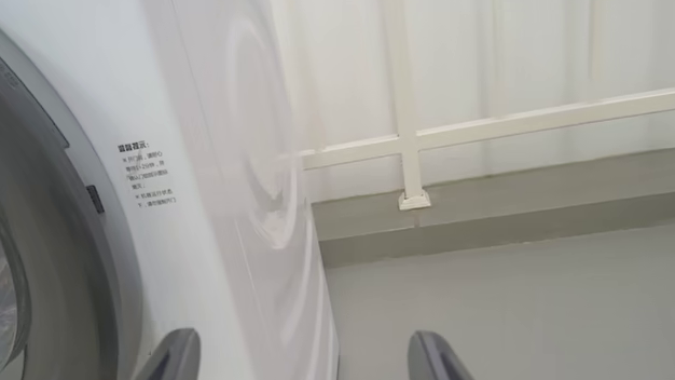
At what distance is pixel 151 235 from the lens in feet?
1.243

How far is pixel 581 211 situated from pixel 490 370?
1.692 ft

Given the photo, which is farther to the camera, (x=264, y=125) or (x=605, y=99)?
(x=605, y=99)

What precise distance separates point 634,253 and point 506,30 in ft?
1.770

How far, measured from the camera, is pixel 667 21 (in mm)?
1235

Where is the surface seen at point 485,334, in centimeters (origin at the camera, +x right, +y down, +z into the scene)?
(25.7, 25.0, 91.8)

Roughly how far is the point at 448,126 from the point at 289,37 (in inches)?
16.14

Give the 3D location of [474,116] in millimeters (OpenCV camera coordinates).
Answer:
(311, -163, 1317)

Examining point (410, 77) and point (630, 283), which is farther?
point (410, 77)

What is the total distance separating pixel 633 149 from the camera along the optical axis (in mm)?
1392

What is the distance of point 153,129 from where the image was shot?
1.167ft

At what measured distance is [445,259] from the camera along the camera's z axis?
1206 millimetres

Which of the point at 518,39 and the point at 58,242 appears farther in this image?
the point at 518,39

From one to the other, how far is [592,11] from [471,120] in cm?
31.1

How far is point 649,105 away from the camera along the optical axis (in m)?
1.254

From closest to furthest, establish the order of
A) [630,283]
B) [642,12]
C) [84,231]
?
[84,231], [630,283], [642,12]

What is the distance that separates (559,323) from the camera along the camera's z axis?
0.917 m

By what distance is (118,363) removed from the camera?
1.191 feet

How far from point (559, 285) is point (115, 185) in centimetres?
89.9

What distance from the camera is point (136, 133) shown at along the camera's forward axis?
357 millimetres

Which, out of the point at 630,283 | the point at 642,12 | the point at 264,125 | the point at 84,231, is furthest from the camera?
the point at 642,12

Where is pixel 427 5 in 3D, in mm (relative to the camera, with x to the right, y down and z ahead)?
(184, -383, 1251)

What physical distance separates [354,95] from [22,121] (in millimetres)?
1037
